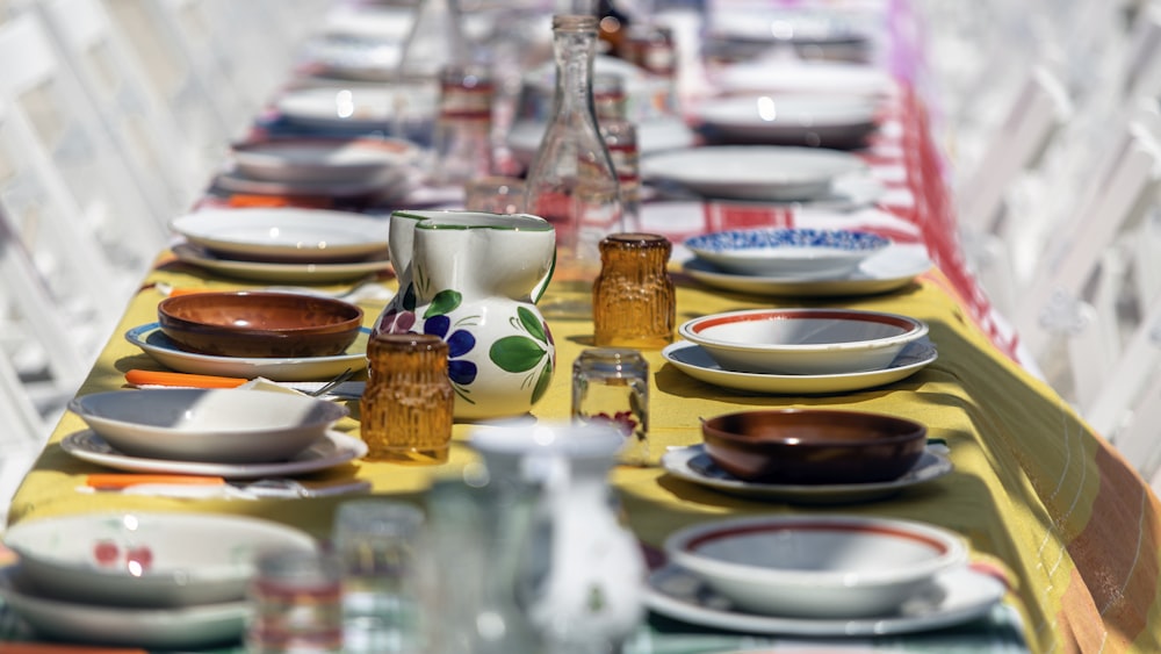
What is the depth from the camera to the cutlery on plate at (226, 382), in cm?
304.4
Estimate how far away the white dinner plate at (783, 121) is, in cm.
484.9
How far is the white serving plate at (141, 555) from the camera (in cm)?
250.0
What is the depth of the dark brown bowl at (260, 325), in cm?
315.5
